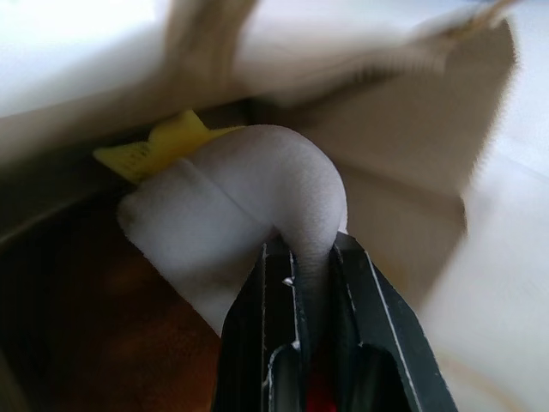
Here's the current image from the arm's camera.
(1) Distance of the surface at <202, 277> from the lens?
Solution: 9.8 centimeters
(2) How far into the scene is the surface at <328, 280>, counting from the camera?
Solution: 7.7 centimeters
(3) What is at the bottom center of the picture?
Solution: It is a pair of black gripper jaws.
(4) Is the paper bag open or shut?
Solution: Open
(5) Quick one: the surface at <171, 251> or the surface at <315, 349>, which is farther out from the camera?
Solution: The surface at <171, 251>
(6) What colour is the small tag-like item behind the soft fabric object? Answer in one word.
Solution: Yellow
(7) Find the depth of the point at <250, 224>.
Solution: 9.2 centimeters
